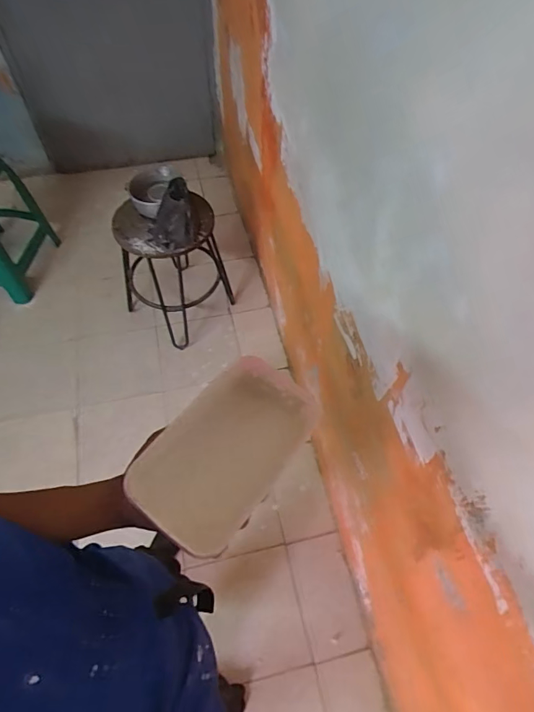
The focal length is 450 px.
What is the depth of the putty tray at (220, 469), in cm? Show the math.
Edges: (296, 383), (158, 530)
Real size ~ 19.6 cm
Size in the image = sqrt((296 - 158)**2 + (530 - 383)**2) = 202 px
Depth = focal length * real size / size in the image = 450 * 19.6 / 202 = 43.7 cm
